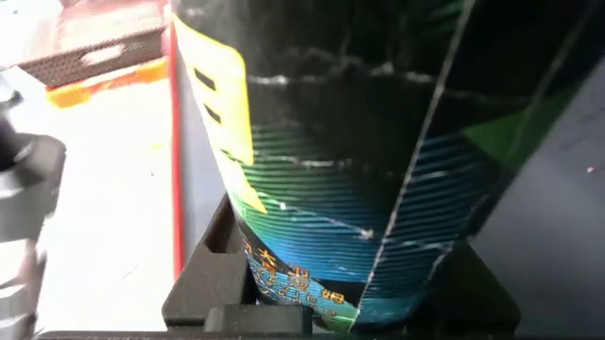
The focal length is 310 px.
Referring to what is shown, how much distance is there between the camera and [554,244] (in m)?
0.208

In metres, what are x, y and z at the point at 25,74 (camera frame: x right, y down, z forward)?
(-0.543, -0.189, 0.609)

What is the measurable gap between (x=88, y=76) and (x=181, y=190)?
0.562 metres

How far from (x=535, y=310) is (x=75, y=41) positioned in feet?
2.655

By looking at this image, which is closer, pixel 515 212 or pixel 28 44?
pixel 515 212

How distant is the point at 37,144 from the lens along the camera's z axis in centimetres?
44.8

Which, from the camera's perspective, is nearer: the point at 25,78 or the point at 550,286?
the point at 550,286

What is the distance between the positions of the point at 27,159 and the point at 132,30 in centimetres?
33.6

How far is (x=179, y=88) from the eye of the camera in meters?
0.360

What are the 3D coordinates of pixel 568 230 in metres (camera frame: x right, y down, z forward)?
(0.187, 0.043, 0.213)

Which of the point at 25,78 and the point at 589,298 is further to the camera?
the point at 25,78

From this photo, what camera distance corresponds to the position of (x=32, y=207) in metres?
0.394

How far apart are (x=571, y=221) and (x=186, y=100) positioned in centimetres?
36.1

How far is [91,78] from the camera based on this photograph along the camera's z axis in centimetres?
65.3

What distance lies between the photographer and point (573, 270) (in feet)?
0.643

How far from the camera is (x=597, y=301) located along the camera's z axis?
184 mm

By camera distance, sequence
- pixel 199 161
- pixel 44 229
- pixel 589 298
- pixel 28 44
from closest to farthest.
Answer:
1. pixel 589 298
2. pixel 199 161
3. pixel 44 229
4. pixel 28 44

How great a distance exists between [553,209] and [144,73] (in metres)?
0.745

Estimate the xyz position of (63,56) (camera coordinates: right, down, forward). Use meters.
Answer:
(-0.468, -0.224, 0.608)

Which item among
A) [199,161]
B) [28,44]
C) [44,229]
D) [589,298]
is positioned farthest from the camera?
[28,44]

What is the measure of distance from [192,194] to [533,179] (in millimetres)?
275

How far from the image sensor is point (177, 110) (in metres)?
0.332

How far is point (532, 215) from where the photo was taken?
222 millimetres
